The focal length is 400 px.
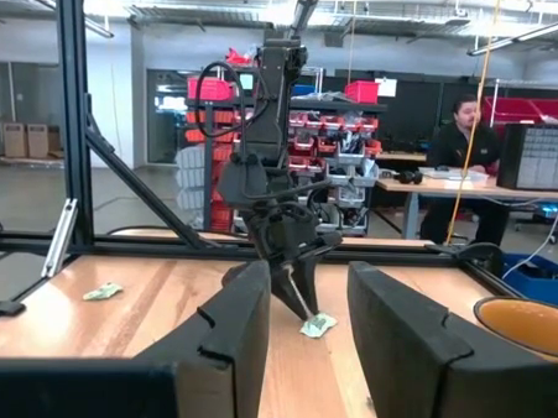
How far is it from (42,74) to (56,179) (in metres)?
1.332

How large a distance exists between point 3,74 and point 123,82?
1443 millimetres

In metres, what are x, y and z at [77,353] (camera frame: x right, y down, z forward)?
(-0.220, 0.157, 0.428)

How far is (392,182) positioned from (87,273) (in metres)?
1.970

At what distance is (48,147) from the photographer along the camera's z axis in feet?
16.217

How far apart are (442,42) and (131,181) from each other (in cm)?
503.2

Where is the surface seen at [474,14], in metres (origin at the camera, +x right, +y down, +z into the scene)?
(2.238, -2.237, 4.635)

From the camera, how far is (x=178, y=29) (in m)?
4.897

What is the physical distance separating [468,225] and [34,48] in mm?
5120

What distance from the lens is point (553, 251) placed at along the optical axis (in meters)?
3.173

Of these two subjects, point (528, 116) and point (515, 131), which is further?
point (528, 116)

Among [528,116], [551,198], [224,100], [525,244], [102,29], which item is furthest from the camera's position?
[102,29]

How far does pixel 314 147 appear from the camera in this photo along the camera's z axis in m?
2.297

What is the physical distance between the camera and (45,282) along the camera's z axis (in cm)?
59.9

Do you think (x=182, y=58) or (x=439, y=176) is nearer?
(x=439, y=176)

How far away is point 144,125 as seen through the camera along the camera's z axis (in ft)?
16.373

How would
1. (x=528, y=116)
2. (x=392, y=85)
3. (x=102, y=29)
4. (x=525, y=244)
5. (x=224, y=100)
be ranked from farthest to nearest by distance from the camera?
1. (x=102, y=29)
2. (x=392, y=85)
3. (x=525, y=244)
4. (x=528, y=116)
5. (x=224, y=100)

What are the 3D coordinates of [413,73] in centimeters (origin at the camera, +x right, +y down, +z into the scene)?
(159.1, -160.6, 478.6)

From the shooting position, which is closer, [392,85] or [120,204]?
[120,204]

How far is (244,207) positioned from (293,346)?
176 mm

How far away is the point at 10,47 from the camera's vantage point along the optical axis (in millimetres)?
4687

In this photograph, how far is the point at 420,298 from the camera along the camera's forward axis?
82mm

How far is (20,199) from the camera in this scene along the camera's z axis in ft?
12.234
